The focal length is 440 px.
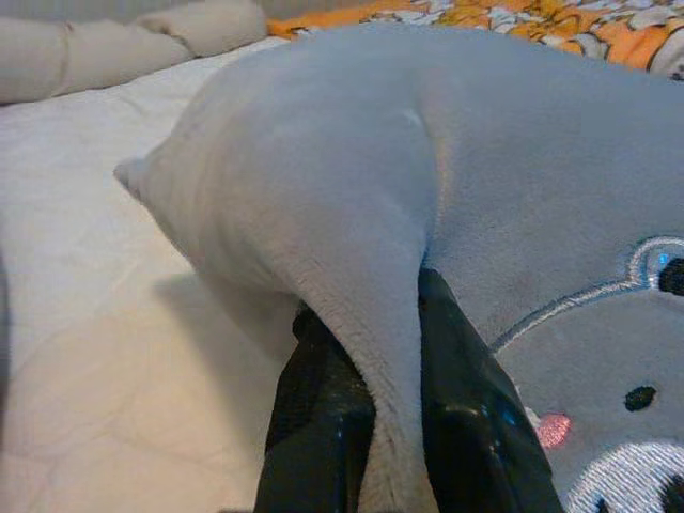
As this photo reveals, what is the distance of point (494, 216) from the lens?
10.6cm

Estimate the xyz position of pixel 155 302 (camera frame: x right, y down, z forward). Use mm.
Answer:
(-169, 40, 390)

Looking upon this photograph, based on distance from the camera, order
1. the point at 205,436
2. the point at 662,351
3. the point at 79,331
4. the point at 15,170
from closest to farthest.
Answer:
1. the point at 662,351
2. the point at 205,436
3. the point at 79,331
4. the point at 15,170

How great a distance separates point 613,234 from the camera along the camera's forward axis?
0.338ft

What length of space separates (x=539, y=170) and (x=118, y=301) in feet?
1.262

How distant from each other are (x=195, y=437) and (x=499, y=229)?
0.853 feet

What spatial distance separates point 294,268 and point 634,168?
0.093 metres

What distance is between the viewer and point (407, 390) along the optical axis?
0.198 ft

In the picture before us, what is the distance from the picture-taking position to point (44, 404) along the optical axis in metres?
0.313

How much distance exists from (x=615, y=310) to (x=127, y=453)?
0.971 feet

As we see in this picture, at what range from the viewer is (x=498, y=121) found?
0.115 m

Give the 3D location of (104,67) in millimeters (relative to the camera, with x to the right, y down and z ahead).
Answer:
(-500, -397, 900)

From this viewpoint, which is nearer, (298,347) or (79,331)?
(298,347)

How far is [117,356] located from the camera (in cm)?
34.4

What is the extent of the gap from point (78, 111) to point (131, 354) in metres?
0.664

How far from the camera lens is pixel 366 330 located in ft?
0.206

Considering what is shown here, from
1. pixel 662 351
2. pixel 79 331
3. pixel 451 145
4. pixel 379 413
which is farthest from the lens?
pixel 79 331

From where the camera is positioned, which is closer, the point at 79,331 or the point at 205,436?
the point at 205,436

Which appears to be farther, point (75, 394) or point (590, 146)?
point (75, 394)

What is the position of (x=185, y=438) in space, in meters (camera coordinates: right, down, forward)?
(-0.105, 0.119, 0.288)

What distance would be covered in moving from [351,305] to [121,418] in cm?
30.2

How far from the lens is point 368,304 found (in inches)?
2.53

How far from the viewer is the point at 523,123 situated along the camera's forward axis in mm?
116
